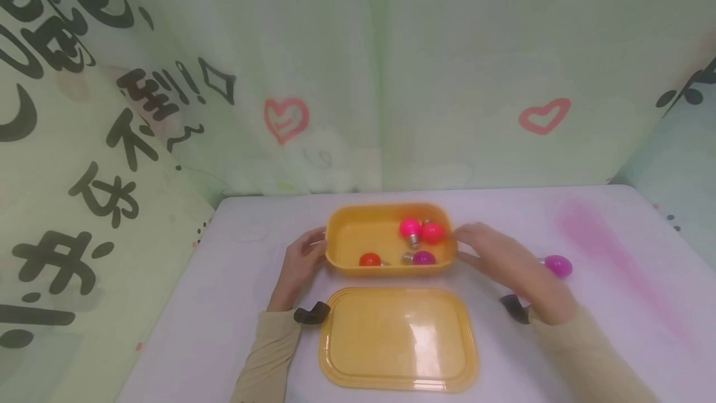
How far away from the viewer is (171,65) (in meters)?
0.48

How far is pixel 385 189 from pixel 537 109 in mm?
353

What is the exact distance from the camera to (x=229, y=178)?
2.311 ft

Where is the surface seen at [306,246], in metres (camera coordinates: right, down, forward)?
(-0.079, 0.095, 0.513)

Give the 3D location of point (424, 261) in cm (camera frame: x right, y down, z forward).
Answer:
(14.4, 12.5, 51.3)

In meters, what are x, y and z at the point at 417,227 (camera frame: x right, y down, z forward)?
(0.142, 0.059, 0.559)

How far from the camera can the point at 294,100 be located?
548 millimetres

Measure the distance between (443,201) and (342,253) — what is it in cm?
28.8

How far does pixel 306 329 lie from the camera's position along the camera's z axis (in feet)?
1.59

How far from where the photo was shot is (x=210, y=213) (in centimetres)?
68.8

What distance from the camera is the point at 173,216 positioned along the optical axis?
544 millimetres

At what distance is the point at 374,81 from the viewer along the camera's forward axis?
50.4cm

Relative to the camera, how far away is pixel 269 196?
742mm

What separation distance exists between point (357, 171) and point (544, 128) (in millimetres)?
390

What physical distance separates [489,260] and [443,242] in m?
0.17

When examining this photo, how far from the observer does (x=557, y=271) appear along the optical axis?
472 mm

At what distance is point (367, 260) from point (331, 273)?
0.08 metres
